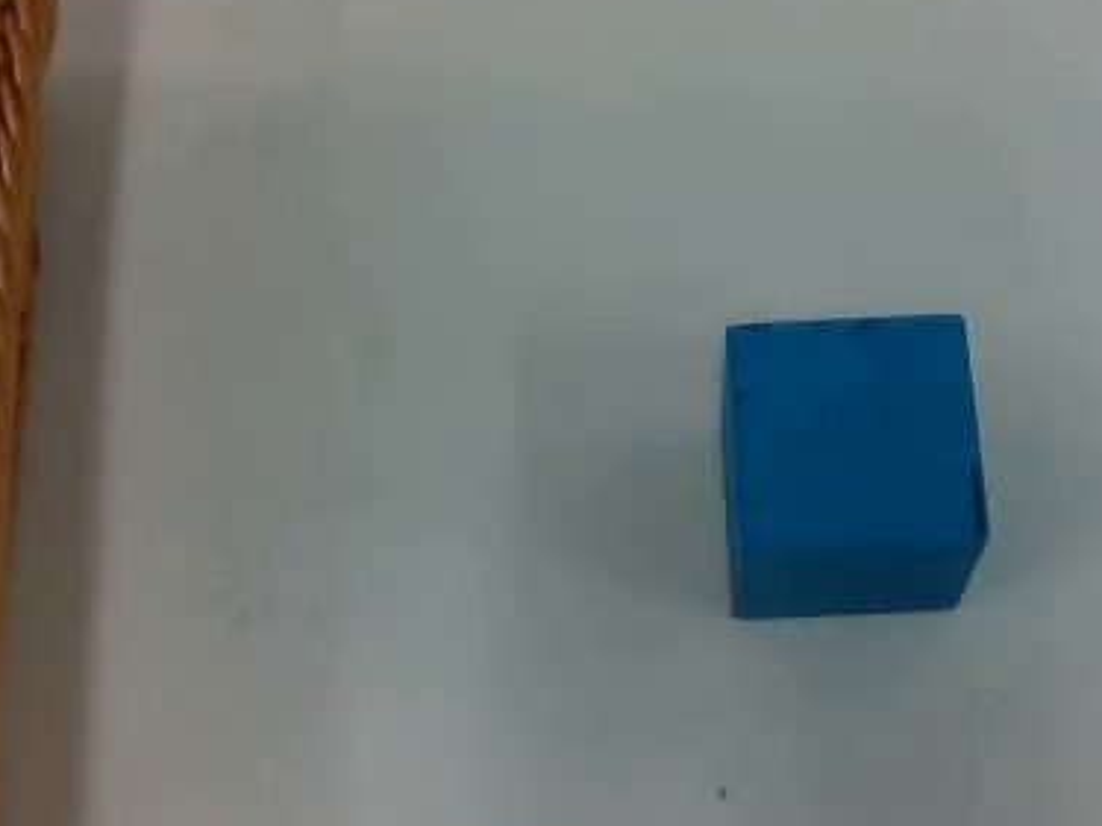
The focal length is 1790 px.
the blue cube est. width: 2.0 in.
